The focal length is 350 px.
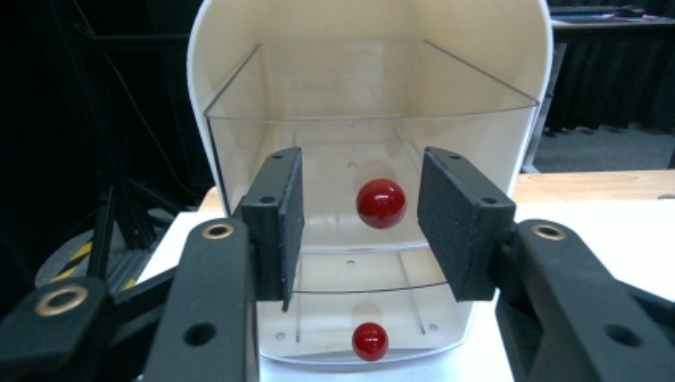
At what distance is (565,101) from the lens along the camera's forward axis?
6.358 feet

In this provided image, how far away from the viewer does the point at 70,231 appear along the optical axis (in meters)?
1.165

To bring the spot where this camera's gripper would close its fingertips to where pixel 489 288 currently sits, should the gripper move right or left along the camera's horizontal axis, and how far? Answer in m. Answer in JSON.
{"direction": "right", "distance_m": 0.028}

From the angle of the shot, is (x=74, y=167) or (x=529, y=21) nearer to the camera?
(x=529, y=21)

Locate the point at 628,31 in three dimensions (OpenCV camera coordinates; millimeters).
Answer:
(839, -463, 993)

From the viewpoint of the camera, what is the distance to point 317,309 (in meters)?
0.173

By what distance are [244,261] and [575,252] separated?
0.065m

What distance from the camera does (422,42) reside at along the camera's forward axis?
0.244 meters

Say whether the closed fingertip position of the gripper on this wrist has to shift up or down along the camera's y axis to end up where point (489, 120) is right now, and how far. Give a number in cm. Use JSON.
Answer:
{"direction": "up", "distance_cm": 2.8}

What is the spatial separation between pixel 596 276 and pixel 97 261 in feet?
4.542

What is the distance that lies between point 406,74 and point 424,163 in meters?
0.168

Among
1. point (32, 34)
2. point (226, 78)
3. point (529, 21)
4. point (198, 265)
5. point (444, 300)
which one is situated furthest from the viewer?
point (32, 34)

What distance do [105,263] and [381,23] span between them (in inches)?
50.44

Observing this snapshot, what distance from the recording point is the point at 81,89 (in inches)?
40.82

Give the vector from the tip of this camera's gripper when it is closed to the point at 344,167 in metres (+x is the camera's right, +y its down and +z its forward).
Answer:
(-0.007, -0.011, 0.020)

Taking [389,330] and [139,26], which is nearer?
[389,330]

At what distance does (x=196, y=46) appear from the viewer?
4.48 inches

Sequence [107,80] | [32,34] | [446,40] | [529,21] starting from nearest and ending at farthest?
[529,21]
[446,40]
[32,34]
[107,80]

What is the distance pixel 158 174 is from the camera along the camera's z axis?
1320 mm

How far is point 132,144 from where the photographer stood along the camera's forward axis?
123.9 centimetres

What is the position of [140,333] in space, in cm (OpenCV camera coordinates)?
(-3.8, 2.7, 6.6)

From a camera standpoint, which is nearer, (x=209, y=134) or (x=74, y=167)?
(x=209, y=134)

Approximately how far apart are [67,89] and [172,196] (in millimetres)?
499

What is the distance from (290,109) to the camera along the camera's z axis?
10.78 inches

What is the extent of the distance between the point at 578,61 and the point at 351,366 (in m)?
2.209

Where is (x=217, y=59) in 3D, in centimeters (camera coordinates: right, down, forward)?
(-4.8, -5.3, 13.8)

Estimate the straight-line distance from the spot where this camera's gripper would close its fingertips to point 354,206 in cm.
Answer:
2.9
